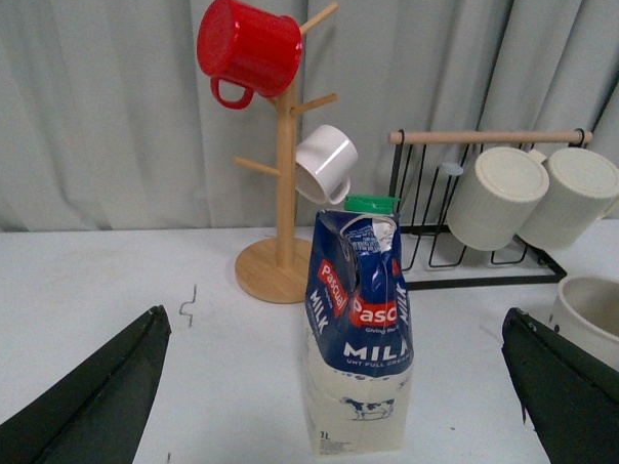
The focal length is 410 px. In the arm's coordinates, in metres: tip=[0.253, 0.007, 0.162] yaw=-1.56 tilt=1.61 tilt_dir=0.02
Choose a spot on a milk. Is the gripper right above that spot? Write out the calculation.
Milk: pixel (358, 331)
Where the gripper would land: below the image
Offset right in the image ≈ 0.033 m
Offset up in the image ≈ 0.102 m
Image right, in the arm's axes = (cos(yaw), sin(yaw)) = (cos(-1.56), sin(-1.56)) = (0.011, -1.000)
Image up, in the arm's axes = (-sin(yaw), cos(yaw)) = (1.000, 0.011)
Move = offset right × image right + offset up × image up = 0.033 × (0.011, -1.000) + 0.102 × (1.000, 0.011) = (0.102, -0.032) m
Target = tip + move = (0.253, 0.007) + (0.102, -0.032) = (0.355, -0.025) m
Distance to move = √(0.102² + (-0.032)²) = 0.107 m
Lined up (within 0.02 m)? 0.107 ≥ 0.02, so no
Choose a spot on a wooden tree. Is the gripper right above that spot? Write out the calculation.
Wooden tree: pixel (286, 177)
Where the gripper would land: below the image
Offset right in the image ≈ -0.011 m
Offset up in the image ≈ 0.335 m
Image right, in the arm's axes = (cos(yaw), sin(yaw)) = (cos(-1.56), sin(-1.56)) = (0.011, -1.000)
Image up, in the arm's axes = (-sin(yaw), cos(yaw)) = (1.000, 0.011)
Move = offset right × image right + offset up × image up = -0.011 × (0.011, -1.000) + 0.335 × (1.000, 0.011) = (0.335, 0.015) m
Target = tip + move = (0.253, 0.007) + (0.335, 0.015) = (0.588, 0.022) m
Distance to move = √(0.335² + 0.015²) = 0.335 m
Lined up (within 0.02 m)? 0.335 ≥ 0.02, so no
